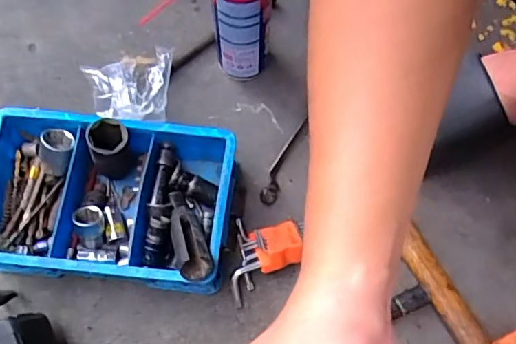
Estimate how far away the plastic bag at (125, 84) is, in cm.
62.6
